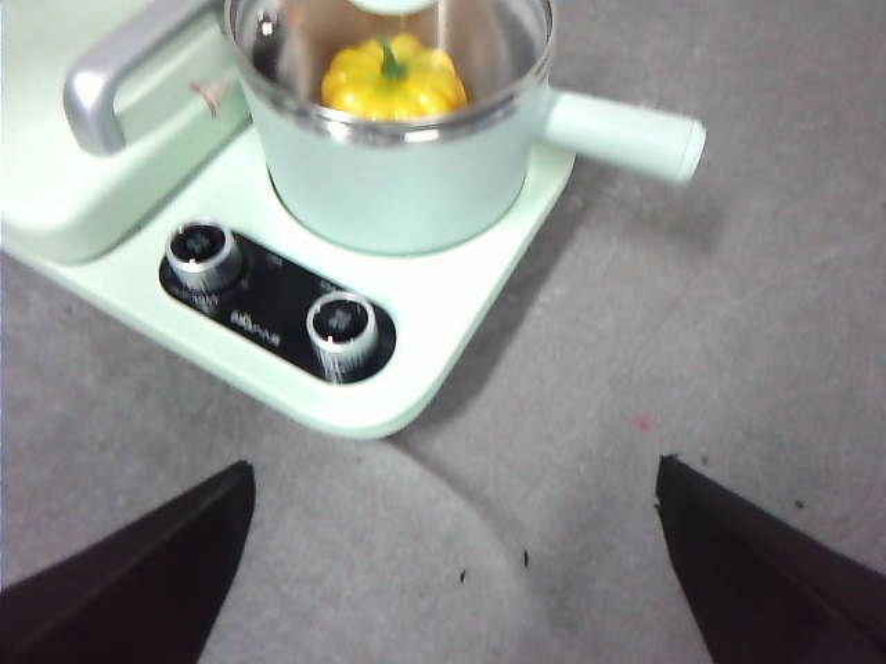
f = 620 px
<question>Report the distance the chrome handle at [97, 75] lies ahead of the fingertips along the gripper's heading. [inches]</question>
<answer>8.8 inches</answer>
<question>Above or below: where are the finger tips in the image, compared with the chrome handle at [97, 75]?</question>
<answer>below</answer>
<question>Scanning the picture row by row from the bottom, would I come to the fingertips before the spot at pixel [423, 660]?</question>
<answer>no</answer>
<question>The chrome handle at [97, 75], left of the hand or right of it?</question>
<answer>left</answer>
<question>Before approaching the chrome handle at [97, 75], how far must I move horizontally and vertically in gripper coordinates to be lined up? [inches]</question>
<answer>6.8 inches left / 3.1 inches up</answer>
